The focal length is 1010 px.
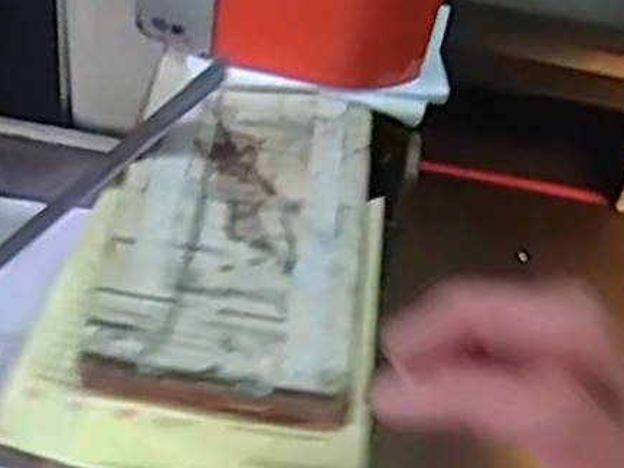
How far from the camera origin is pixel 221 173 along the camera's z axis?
17.43 inches

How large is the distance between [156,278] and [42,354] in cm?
5.3

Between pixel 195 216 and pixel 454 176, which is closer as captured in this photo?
pixel 195 216

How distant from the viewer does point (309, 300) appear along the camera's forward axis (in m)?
0.402

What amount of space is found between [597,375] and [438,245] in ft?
1.890

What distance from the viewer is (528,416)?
0.258 m

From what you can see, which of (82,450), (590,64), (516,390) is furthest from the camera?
(590,64)

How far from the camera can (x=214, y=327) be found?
386mm

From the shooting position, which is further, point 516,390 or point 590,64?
point 590,64

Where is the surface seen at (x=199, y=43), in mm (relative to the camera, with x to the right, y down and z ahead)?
(-54, -91, 480)

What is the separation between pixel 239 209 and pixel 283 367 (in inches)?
3.34

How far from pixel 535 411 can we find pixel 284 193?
20.4cm

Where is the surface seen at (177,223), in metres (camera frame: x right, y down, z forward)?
(-0.056, -0.004, 0.418)

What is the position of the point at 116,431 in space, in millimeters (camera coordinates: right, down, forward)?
(-73, 74, 372)

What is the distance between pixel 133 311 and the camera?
1.260ft

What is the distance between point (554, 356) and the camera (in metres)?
0.271

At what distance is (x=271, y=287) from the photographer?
40.7cm

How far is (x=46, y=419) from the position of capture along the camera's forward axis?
0.370 metres

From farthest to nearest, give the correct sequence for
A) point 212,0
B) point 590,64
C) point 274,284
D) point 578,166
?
point 578,166 → point 590,64 → point 212,0 → point 274,284

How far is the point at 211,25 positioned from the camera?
472 mm

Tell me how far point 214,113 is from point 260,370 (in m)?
0.146

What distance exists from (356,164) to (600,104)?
0.461 m

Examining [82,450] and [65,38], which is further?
[65,38]
